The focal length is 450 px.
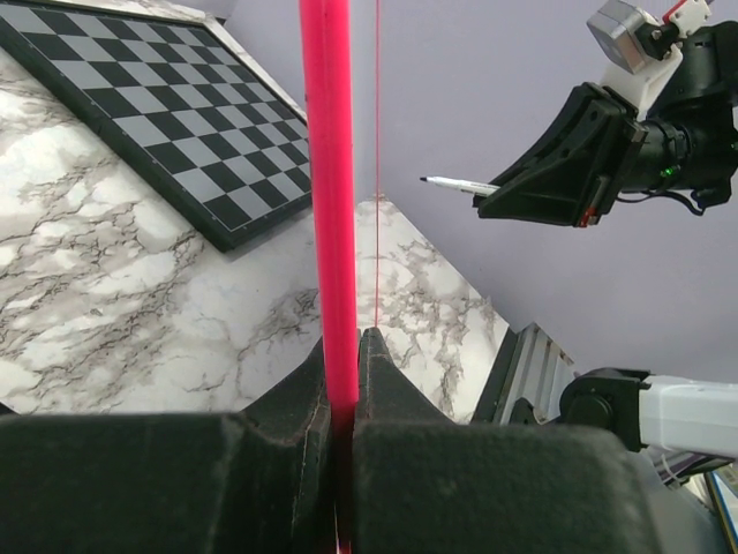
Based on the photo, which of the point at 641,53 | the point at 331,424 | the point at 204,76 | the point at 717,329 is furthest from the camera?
the point at 717,329

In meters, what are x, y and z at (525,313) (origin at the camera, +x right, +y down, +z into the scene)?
(0.250, 0.050, 0.737)

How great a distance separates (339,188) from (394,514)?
48 mm

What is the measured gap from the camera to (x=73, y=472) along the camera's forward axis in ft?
0.103

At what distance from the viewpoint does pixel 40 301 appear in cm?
27.3

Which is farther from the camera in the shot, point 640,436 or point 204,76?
point 204,76

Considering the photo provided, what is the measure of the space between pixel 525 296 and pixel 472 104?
1.012 feet

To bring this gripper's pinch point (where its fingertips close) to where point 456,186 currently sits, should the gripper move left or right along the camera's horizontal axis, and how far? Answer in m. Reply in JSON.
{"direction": "right", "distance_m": 0.076}

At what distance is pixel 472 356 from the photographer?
564 mm

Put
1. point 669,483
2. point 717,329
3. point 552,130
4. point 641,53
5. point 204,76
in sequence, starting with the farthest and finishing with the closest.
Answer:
point 669,483
point 717,329
point 204,76
point 552,130
point 641,53

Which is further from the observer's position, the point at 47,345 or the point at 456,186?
the point at 456,186

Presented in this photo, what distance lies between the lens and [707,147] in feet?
1.147

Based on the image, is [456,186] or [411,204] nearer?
[456,186]

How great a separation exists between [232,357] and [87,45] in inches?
13.65

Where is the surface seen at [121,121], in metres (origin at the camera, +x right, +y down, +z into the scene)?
(-0.221, -0.141, 0.394)

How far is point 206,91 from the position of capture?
0.522 metres

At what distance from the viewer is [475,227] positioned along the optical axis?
2.372 ft

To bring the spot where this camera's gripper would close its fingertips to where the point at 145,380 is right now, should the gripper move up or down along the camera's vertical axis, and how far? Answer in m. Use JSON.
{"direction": "down", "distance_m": 0.043}

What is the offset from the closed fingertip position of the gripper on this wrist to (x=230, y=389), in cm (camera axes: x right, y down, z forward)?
(-9.4, 5.7, 16.9)

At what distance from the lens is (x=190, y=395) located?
297 mm

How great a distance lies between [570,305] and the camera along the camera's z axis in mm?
705

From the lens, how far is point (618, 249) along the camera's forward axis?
653 mm

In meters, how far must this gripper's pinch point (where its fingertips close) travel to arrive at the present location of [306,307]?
0.281

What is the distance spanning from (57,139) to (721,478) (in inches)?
42.48

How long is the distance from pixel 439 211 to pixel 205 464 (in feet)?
2.381

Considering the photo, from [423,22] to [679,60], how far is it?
439 millimetres

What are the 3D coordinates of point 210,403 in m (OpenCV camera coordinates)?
(-0.108, 0.081, 0.301)
